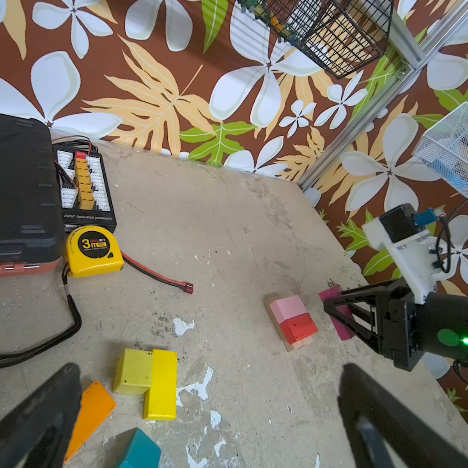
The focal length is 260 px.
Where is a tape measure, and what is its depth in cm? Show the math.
Position in the image: (93, 252)
Opposite edges: (88, 226), (98, 274)
Span in pixels = √((98 - 88)² + (274 - 226)²) = 49 px
Actual span ≈ 5.6 cm
Distance from the camera = focal length × actual span / span in pixels = 260 × 5.6 / 49 = 29.7 cm
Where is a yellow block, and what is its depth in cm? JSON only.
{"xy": [161, 395], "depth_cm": 25.6}
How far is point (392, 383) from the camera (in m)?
0.469
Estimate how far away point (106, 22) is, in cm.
37.3
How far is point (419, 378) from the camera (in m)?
0.518
